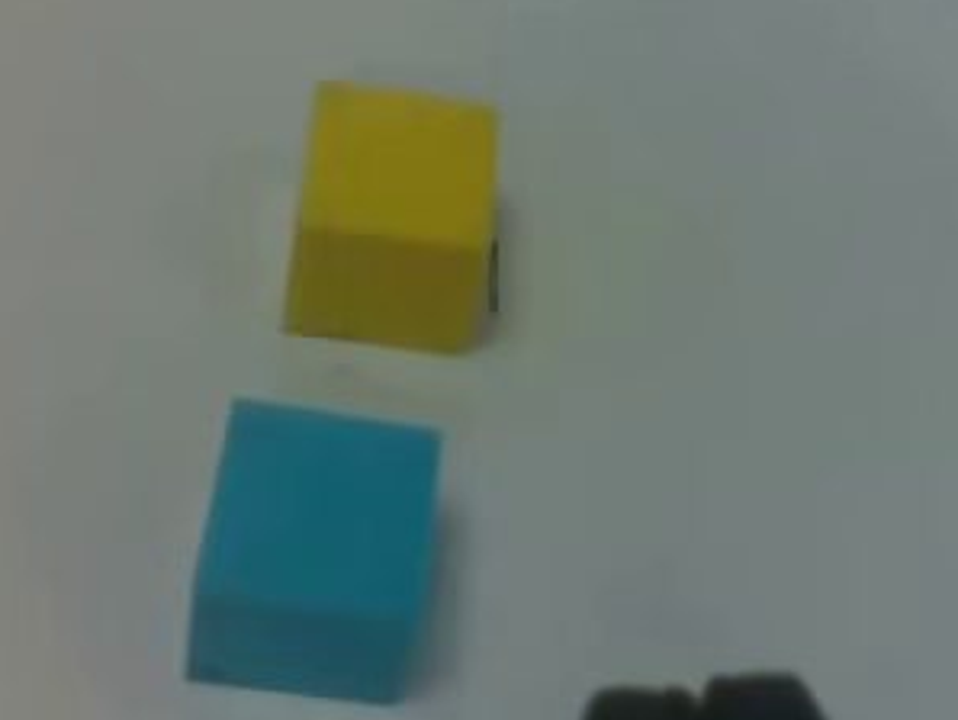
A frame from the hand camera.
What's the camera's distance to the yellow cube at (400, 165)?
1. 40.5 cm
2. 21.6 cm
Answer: 1
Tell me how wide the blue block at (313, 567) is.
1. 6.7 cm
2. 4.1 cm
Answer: 2
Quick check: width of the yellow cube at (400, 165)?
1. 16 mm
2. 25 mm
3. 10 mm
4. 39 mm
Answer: 4
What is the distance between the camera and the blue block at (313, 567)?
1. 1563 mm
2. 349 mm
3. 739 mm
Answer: 2
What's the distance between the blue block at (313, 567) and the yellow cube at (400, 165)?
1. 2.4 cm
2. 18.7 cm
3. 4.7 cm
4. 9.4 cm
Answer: 4
